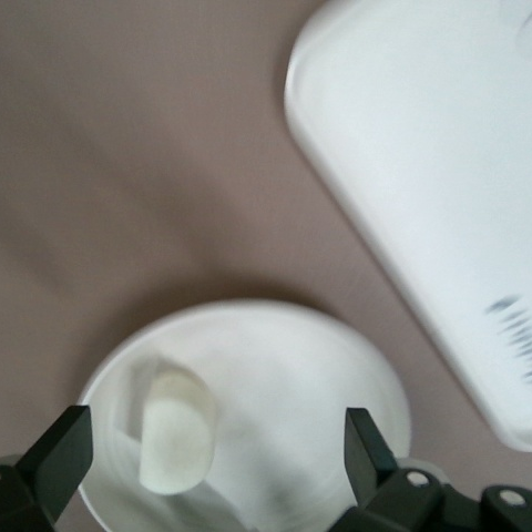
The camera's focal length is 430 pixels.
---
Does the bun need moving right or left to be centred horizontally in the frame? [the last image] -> right
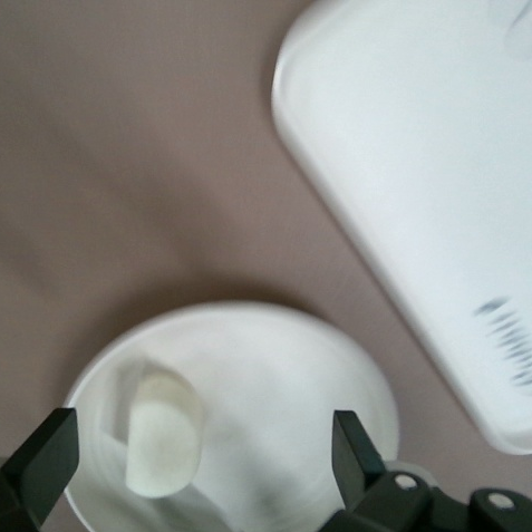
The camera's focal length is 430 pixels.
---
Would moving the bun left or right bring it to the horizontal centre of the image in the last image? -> right
